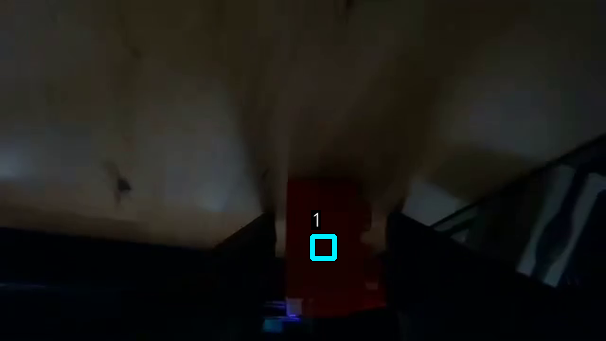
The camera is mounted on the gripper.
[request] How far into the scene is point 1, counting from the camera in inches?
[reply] 3.1 inches.
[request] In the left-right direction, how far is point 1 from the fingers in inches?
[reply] Left 0.2 inches.
